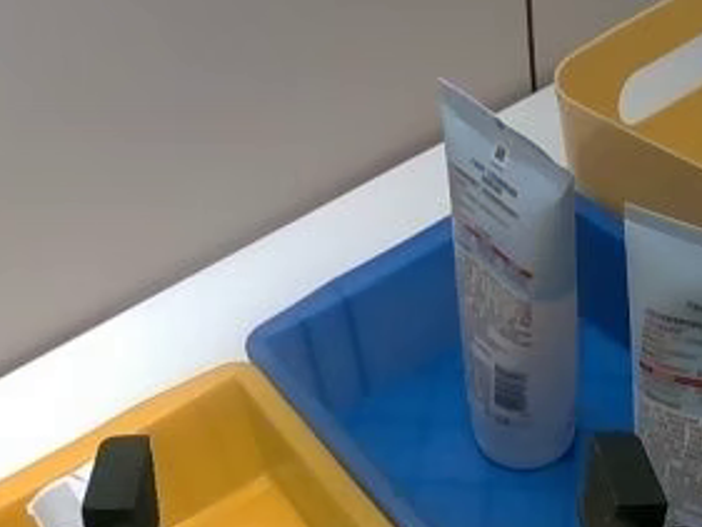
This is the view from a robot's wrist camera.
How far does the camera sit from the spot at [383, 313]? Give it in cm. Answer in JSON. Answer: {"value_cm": 48}
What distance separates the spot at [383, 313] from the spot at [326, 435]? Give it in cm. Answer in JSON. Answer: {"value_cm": 9}
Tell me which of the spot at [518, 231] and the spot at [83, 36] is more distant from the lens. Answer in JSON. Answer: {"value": "spot at [83, 36]"}
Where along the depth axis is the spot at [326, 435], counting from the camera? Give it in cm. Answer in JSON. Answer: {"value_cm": 40}
